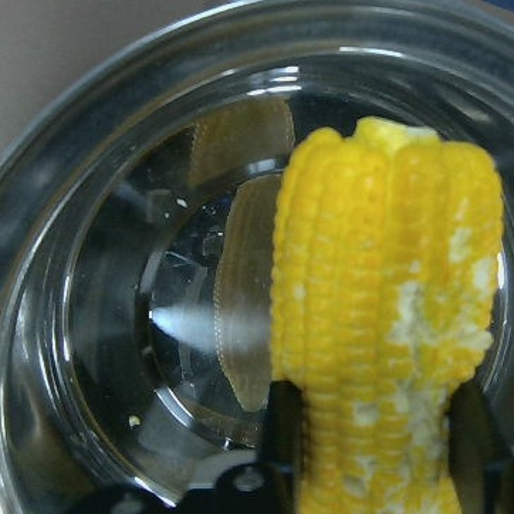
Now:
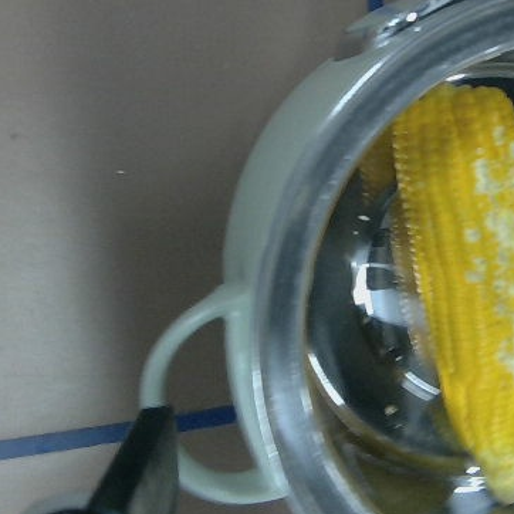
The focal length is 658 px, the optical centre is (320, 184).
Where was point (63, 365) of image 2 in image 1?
out of view
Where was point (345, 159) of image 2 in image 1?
[140, 105]
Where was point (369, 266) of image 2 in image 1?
[175, 257]
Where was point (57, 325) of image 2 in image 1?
out of view
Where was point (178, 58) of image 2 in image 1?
out of view
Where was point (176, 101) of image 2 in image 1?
[39, 17]
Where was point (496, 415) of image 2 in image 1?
hidden
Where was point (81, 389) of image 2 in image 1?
out of view
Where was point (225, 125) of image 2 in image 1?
[83, 61]
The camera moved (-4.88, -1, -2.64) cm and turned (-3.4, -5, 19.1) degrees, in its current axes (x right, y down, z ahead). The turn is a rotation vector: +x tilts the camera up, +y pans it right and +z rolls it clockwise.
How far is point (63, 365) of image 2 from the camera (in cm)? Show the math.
Same point in image 1: out of view, so can't triangulate
Depth by eye ≈ 32.8 cm
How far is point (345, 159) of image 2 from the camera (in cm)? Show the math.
Same point in image 1: (140, 105)
Lens distortion: small
Without the rotation = (140, 105) rotated by (3.4, 5, -19.1) degrees = (177, 121)
Disparity in x = 177 − 345 = -168 px
Pixels from centre = 177 − 320 = -143 px
Depth = (focal length × move right − pixels from centre × move ahead) / disparity = (658 × (-4.88) − (-143) × (-2.64)) / (-168) = (-3211.04 − 377.52) / (-168) = -3588.56 / (-168) = 21.4 cm
